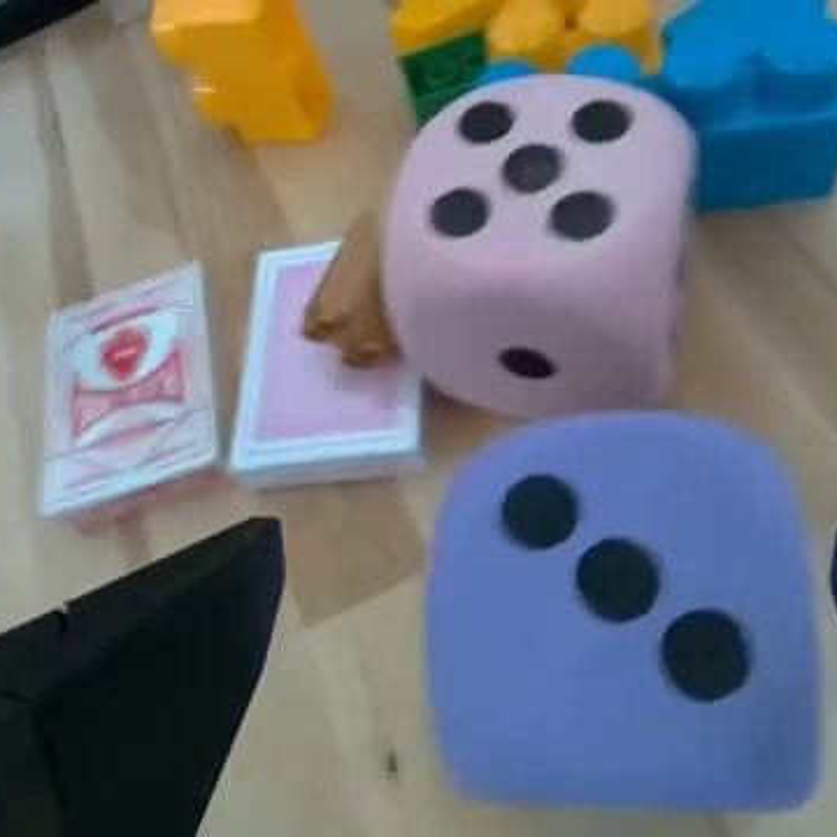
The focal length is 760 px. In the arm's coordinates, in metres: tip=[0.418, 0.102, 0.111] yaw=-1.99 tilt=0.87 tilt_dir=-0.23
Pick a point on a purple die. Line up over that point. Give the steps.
Purple die: pixel (619, 607)
Spot straight below the gripper: (597, 623)
Error right in the picture ≈ 0.004 m
Error up in the picture ≈ 0.003 m
Picture right, in the arm's axes = (cos(yaw), sin(yaw)) = (cos(-1.99), sin(-1.99)) = (-0.407, -0.913)
Picture up, in the arm's axes = (-sin(yaw), cos(yaw)) = (0.913, -0.407)
Move = error right × picture right + error up × picture up = 0.004 × (-0.407, -0.913) + 0.003 × (0.913, -0.407) = (0.001, -0.005) m
Target = tip + move = (0.418, 0.102) + (0.001, -0.005) = (0.419, 0.097) m
Length of the move = √(0.001² + (-0.005)²) = 0.005 m
Lined up before moving (within 0.02 m)? 0.005 < 0.02, so yes
